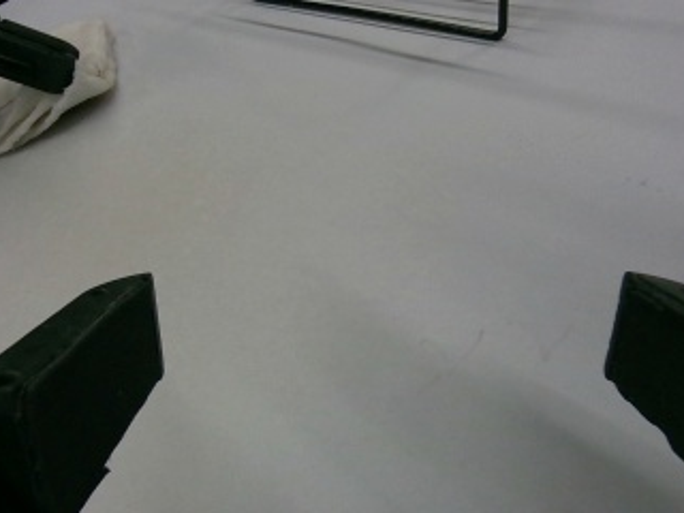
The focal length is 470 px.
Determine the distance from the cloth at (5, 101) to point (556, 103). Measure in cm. 31.5
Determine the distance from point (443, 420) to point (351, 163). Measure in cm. 11.6
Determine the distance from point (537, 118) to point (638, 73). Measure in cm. 4.8
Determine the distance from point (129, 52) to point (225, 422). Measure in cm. 30.4
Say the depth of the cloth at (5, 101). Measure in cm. 28.6
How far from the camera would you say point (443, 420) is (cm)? 12.9
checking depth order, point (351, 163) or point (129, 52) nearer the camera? point (351, 163)
